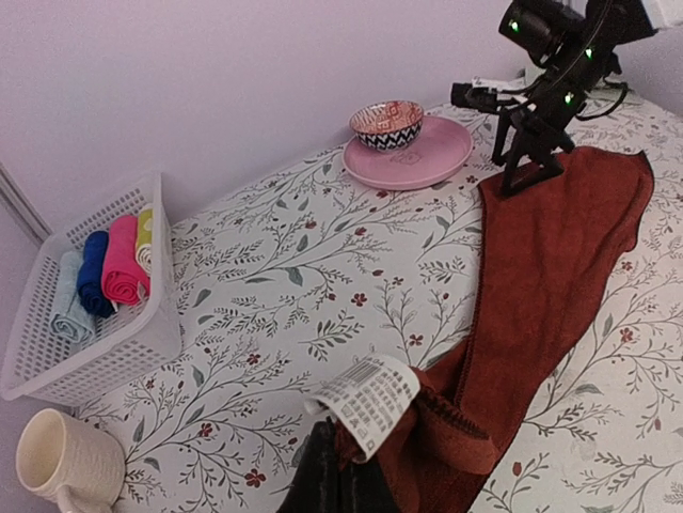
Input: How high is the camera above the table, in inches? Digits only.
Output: 11.9
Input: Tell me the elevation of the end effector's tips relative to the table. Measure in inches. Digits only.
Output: 8.0
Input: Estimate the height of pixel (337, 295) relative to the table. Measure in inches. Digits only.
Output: 0.0
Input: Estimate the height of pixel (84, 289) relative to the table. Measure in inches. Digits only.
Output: 2.6
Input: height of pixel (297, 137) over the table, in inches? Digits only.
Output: 1.4
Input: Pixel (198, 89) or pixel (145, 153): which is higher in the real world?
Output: pixel (198, 89)
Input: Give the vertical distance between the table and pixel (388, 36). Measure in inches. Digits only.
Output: 6.1
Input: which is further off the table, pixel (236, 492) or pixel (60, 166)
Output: pixel (60, 166)
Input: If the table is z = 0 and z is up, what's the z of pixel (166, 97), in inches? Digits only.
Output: 7.8
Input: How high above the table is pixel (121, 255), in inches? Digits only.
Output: 2.8
